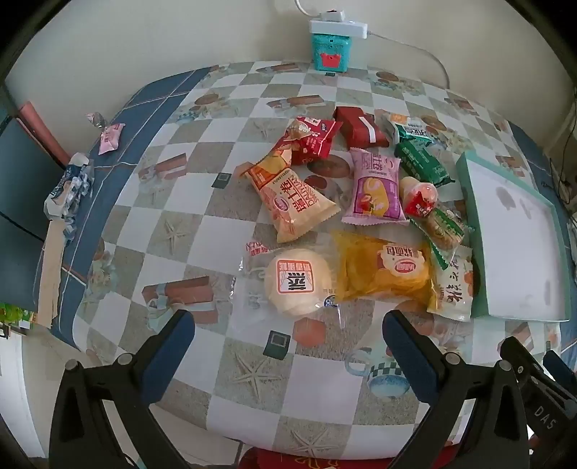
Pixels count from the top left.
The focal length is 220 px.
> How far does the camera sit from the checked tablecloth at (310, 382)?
17.3 cm, roughly.
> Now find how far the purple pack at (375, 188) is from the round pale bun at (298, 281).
Roughly 12.1 cm.
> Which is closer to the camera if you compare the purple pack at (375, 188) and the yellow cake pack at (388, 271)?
The yellow cake pack is nearer the lens.
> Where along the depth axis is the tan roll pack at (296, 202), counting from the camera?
Looks like 20.5 cm.
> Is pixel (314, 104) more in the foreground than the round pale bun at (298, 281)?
no
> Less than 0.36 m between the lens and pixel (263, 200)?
yes
